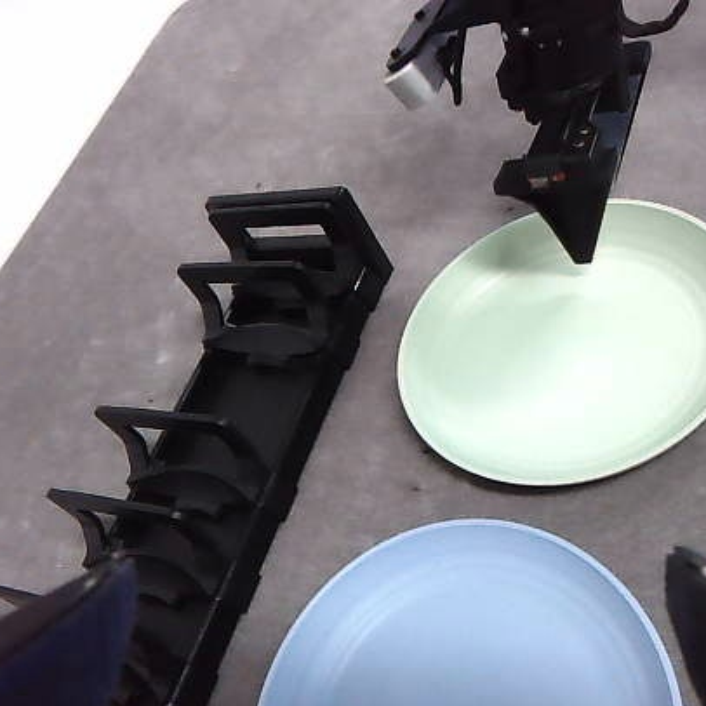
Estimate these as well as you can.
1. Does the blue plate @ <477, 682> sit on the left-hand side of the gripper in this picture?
nope
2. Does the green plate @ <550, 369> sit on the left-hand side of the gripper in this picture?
nope
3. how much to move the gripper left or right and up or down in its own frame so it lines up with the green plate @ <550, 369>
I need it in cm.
right by 8.5 and down by 6.2
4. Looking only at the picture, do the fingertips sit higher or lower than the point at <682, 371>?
lower
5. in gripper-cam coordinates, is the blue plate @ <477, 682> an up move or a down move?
down
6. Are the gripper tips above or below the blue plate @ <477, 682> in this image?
above
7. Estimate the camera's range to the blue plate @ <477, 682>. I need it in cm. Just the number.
37.5
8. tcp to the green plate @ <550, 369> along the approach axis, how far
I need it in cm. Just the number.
32.5
